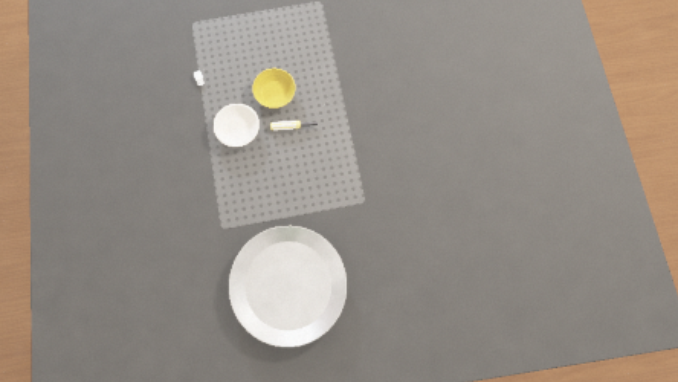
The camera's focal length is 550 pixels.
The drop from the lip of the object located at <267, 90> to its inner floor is 0.021m.
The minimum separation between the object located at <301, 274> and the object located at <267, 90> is 0.229m.
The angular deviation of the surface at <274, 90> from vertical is 89 degrees.
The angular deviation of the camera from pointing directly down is 13 degrees.
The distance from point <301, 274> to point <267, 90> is 0.363m.
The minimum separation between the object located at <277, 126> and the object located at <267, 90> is 0.027m.
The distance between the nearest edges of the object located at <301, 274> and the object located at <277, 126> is 0.190m.
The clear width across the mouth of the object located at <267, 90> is 0.080m.
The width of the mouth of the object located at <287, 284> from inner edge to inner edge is 0.205m.
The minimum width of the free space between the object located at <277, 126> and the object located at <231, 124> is 0.023m.
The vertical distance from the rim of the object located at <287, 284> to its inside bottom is 0.021m.
